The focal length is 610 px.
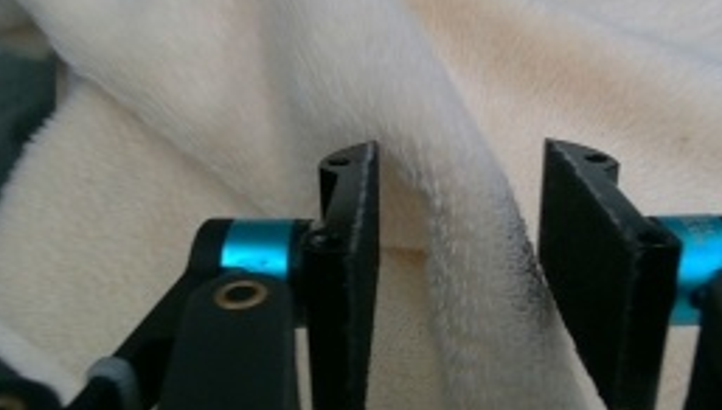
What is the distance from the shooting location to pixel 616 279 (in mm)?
75

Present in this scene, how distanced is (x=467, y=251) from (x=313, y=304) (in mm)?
29

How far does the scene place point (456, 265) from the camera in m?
0.094

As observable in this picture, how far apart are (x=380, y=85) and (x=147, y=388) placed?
0.069 metres

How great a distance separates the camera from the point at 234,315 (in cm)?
6.7

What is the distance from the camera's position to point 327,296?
0.248 feet

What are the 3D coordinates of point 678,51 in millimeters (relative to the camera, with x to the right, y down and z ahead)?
(100, -48, 184)

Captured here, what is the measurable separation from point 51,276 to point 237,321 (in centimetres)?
9.3

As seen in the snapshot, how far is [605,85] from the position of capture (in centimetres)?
18.1

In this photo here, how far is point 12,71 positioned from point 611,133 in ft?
1.063

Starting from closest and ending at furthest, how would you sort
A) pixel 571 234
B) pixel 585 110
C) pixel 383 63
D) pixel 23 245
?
pixel 571 234 → pixel 383 63 → pixel 23 245 → pixel 585 110

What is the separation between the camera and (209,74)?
0.486 ft

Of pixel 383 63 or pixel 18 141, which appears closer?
pixel 383 63

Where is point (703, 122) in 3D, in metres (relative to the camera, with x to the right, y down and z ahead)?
(0.103, -0.025, 0.177)

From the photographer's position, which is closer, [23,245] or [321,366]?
[321,366]

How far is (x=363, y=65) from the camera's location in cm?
12.1

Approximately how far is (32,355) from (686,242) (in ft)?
0.415

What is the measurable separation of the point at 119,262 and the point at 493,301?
0.298ft

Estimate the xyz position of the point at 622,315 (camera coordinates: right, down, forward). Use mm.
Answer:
(32, 14, 74)

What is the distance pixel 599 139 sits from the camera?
0.177 metres

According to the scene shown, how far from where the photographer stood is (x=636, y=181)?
169 millimetres

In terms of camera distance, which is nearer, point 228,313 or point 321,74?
point 228,313

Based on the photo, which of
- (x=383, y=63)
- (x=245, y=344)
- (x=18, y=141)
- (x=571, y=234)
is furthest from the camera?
(x=18, y=141)
